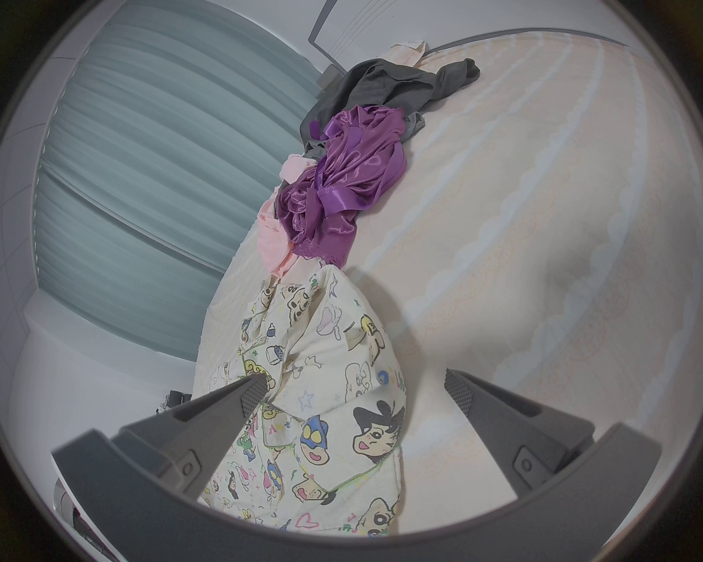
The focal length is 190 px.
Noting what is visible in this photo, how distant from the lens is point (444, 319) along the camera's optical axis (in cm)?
12.4

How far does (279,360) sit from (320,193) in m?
0.22

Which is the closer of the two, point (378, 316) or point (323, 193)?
point (378, 316)

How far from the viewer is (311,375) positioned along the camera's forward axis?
0.627 feet

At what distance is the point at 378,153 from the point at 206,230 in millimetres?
1590

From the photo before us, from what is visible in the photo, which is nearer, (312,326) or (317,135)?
(312,326)

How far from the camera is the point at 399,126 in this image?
22.3 centimetres

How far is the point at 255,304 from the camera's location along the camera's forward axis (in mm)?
347

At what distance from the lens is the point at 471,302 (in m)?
0.11

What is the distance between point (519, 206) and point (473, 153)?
91 mm

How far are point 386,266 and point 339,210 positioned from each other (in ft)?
0.33

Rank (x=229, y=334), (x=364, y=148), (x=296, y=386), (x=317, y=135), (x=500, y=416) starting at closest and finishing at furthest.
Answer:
(x=500, y=416) → (x=296, y=386) → (x=364, y=148) → (x=317, y=135) → (x=229, y=334)

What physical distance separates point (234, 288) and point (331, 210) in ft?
2.13

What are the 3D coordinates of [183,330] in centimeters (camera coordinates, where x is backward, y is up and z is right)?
(-164.1, -54.6, -185.2)

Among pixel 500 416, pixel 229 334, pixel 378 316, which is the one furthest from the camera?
pixel 229 334

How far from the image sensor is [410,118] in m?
0.23

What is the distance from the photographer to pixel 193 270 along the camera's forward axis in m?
1.36

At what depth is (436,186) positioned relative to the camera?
17.5 centimetres

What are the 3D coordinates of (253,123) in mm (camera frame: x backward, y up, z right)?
(-965, 1075, -664)

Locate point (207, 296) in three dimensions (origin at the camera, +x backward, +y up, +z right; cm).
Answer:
(-155.2, -14.3, -137.5)

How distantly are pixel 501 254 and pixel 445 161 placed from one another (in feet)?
0.44

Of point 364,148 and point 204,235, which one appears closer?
point 364,148

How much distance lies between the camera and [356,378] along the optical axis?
151mm
